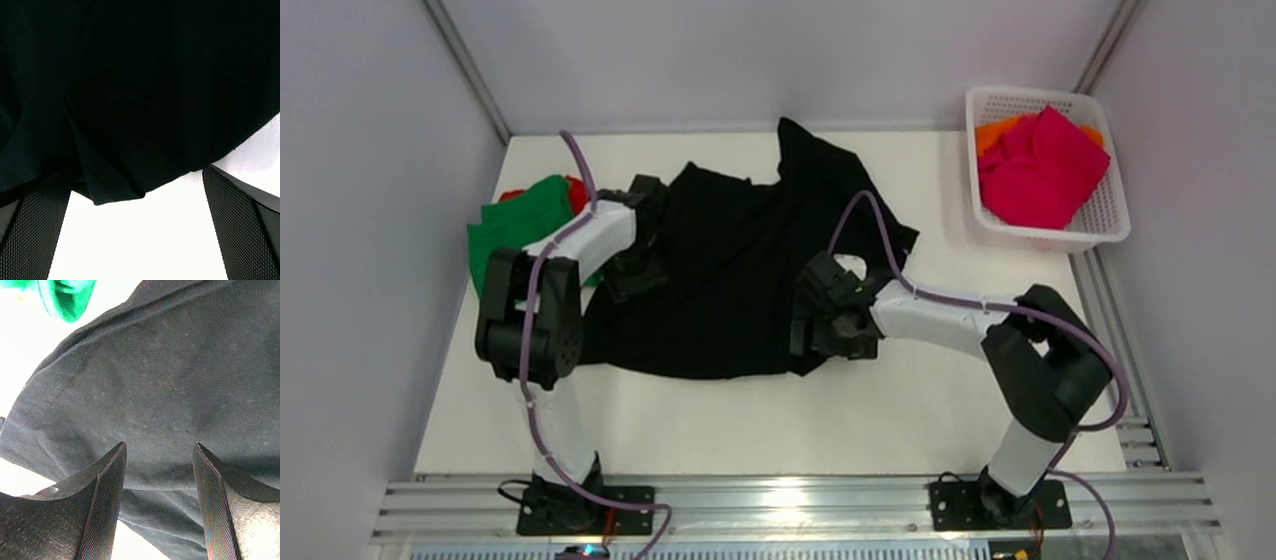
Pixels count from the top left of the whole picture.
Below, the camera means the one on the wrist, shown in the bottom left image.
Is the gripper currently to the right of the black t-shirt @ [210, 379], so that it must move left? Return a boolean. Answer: False
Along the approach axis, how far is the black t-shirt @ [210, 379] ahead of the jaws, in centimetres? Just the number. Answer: 2.5
